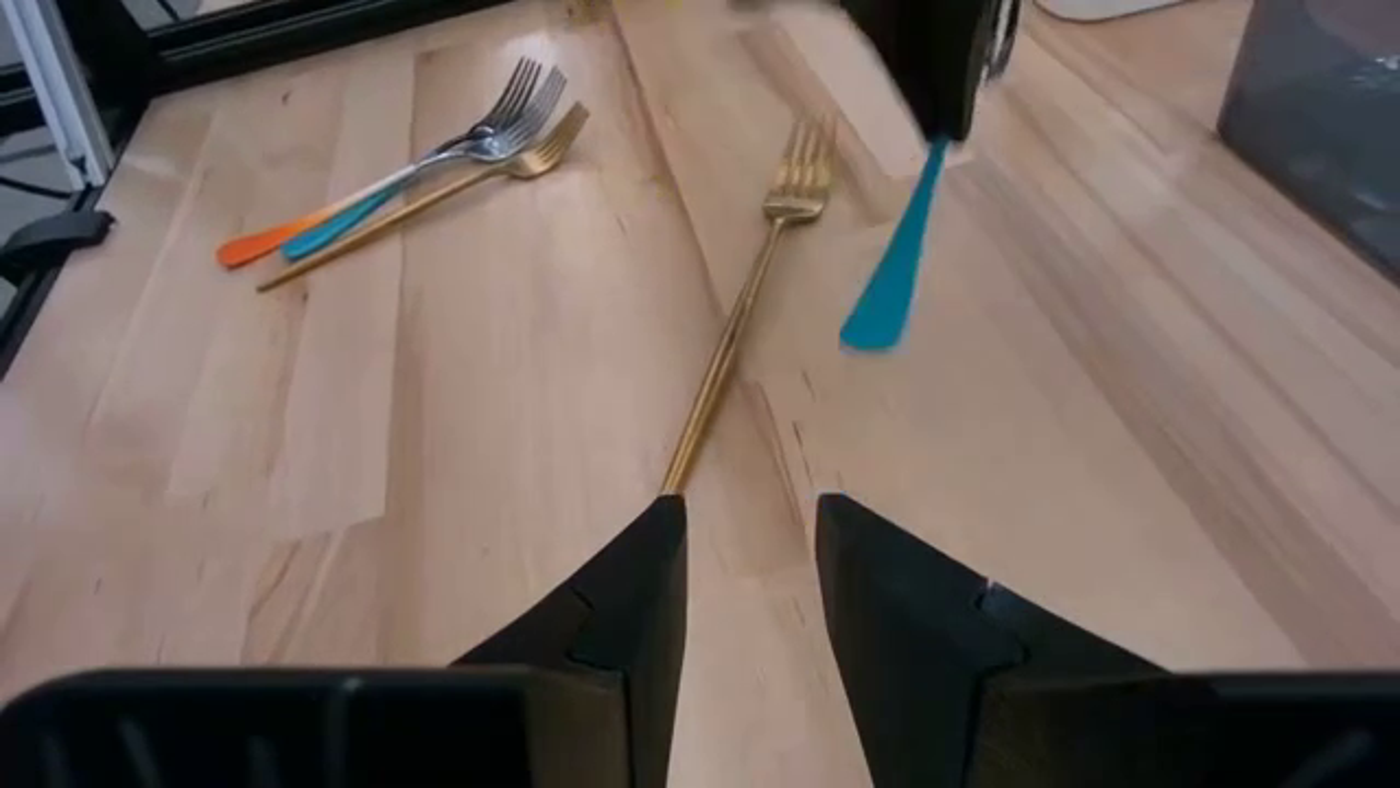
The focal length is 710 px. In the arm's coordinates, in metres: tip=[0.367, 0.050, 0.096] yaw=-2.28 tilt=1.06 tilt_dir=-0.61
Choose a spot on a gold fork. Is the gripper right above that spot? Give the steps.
Gold fork: pixel (740, 329)
Spot straight below the gripper: (798, 718)
Gap right in the picture ~ -0.010 m
Gap up in the picture ~ 0.143 m
Picture right, in the arm's axes = (cos(yaw), sin(yaw)) = (cos(-2.28), sin(-2.28)) = (-0.651, -0.759)
Picture up, in the arm's axes = (-sin(yaw), cos(yaw)) = (0.759, -0.651)
Move = gap right * picture right + gap up * picture up = -0.010 * (-0.651, -0.759) + 0.143 * (0.759, -0.651) = (0.115, -0.086) m
Target = tip + move = (0.367, 0.050) + (0.115, -0.086) = (0.482, -0.036) m
Length of the move = sqrt(0.115**2 + (-0.086)**2) = 0.144 m
Lined up (within 0.02 m)? 0.144 >= 0.02, so no
